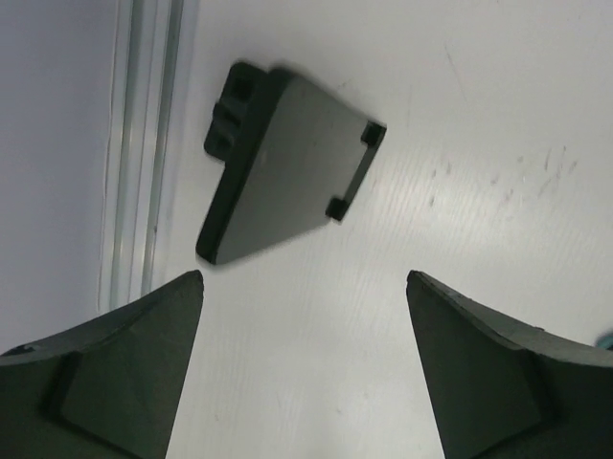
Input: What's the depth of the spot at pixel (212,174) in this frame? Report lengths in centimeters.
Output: 27.9 centimetres
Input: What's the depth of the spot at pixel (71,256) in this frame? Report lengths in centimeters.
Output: 30.4 centimetres
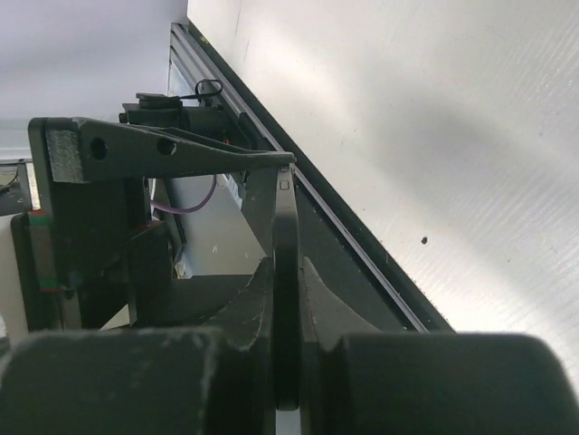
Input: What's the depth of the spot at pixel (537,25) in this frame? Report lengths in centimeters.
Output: 18.8 centimetres
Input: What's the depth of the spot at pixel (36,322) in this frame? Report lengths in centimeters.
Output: 13.2 centimetres
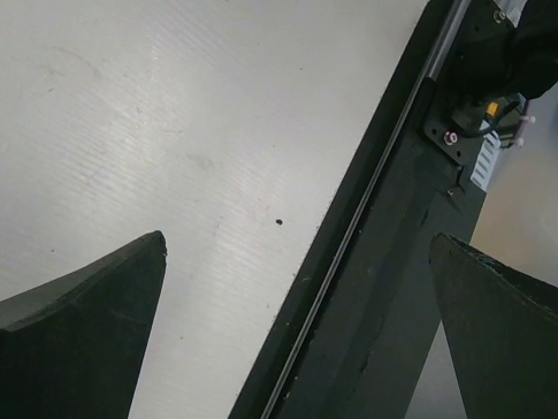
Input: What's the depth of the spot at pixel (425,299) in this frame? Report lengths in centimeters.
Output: 43.7 centimetres
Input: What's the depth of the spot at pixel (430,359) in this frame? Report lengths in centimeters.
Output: 44.0 centimetres
